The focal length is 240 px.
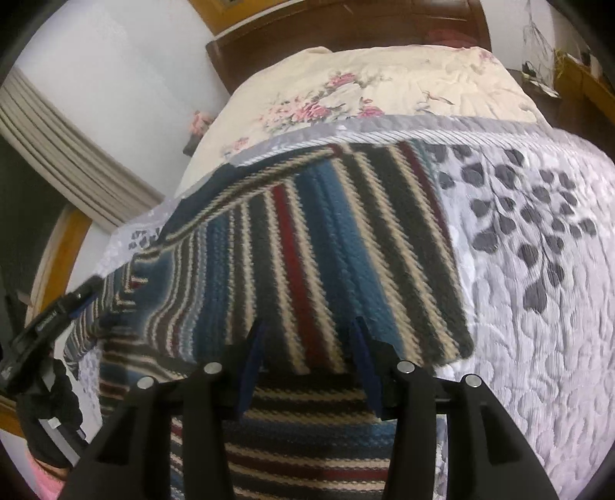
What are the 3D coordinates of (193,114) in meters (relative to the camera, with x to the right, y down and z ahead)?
(-0.983, -1.253, 1.544)

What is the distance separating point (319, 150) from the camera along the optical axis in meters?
0.20

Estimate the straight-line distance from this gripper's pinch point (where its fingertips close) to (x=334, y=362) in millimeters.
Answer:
34

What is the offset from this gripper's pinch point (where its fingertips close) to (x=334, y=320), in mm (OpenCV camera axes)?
(16, 1, 19)

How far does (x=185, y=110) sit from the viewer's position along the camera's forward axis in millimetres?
1469

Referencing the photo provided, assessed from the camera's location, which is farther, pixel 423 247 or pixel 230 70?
pixel 230 70

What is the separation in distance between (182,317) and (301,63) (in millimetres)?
1320

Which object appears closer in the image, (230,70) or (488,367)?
(488,367)

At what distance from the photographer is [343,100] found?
0.67 metres

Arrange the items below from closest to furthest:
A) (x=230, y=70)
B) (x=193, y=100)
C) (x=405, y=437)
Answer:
1. (x=405, y=437)
2. (x=230, y=70)
3. (x=193, y=100)

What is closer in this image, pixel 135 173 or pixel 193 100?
pixel 135 173

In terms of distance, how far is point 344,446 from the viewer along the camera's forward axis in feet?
0.40

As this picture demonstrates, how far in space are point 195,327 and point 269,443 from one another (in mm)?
111

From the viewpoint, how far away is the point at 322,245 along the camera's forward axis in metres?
0.17

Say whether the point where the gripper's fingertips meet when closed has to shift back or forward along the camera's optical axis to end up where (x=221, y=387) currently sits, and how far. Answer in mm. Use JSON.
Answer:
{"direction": "back", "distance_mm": 59}

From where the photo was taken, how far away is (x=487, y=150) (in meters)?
0.17

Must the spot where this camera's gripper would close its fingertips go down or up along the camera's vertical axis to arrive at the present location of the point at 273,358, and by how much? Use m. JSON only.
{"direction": "down", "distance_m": 0.030}

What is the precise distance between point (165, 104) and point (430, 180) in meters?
2.00

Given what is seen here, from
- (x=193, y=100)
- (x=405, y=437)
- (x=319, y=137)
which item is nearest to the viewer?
(x=405, y=437)

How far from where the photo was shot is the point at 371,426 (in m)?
0.12

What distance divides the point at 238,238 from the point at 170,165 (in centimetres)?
171.4

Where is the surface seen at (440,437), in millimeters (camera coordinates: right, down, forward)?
(89, 118, 107)

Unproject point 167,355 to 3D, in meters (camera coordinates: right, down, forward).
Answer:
(-0.136, 0.089, 0.184)

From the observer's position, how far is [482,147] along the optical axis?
0.17 metres

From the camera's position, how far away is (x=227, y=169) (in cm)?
26.4

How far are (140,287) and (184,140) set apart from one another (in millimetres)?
1720
